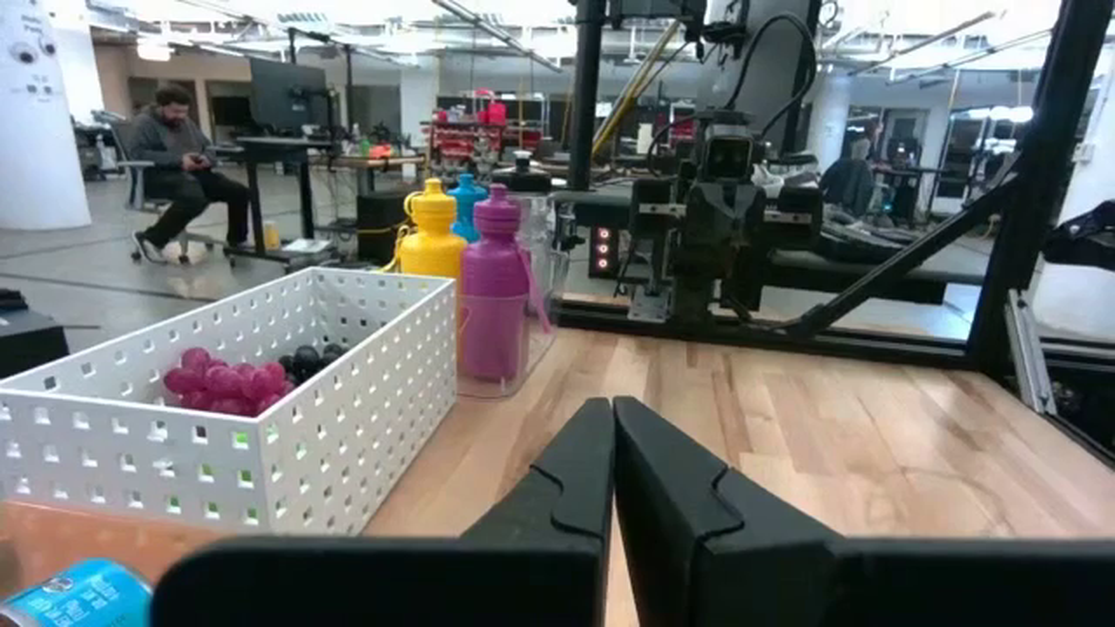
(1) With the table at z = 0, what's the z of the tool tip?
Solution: approximately 8.0 inches
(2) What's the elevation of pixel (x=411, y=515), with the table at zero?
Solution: approximately 0.0 inches
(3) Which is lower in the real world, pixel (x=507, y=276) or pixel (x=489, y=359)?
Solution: pixel (x=489, y=359)
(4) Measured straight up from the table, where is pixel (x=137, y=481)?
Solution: approximately 3.5 inches
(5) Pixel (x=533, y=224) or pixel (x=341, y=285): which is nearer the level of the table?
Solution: pixel (x=341, y=285)
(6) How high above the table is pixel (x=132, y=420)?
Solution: approximately 4.7 inches
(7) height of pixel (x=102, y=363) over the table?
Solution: approximately 4.5 inches
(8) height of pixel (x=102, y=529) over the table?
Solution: approximately 2.4 inches
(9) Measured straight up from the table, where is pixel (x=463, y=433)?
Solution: approximately 0.0 inches
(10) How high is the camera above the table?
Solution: approximately 10.1 inches
